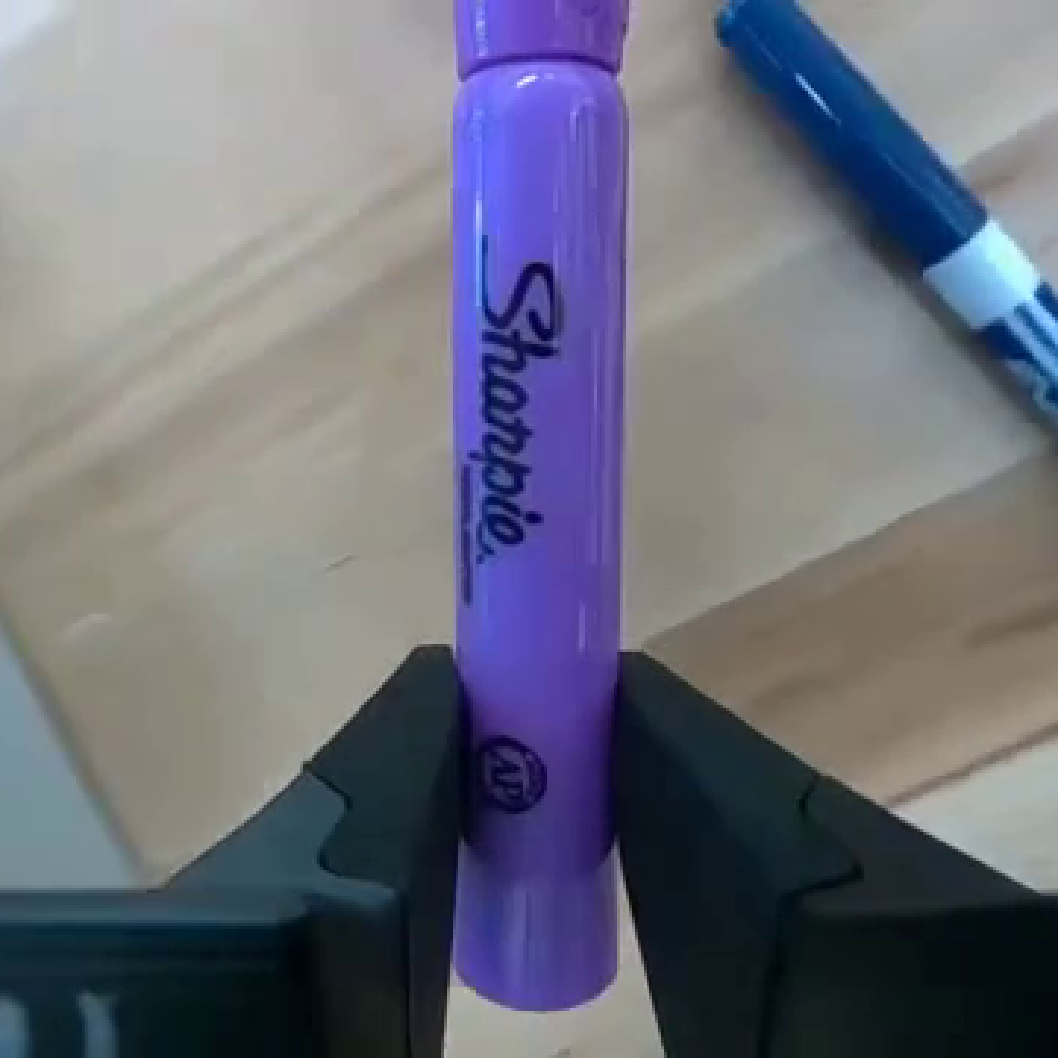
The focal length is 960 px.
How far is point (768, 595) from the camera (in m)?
0.152
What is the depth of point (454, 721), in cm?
8.6
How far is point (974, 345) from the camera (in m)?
0.141
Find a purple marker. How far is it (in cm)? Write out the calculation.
Position in the image: (542, 121)
Edge pixels: (459, 505), (618, 505)
Apparent size = 618 − 459 = 159 px
Physical size ≈ 1.5 cm
Depth = focal length × physical size ÷ apparent size = 960 × 1.5 ÷ 159 = 9.1 cm
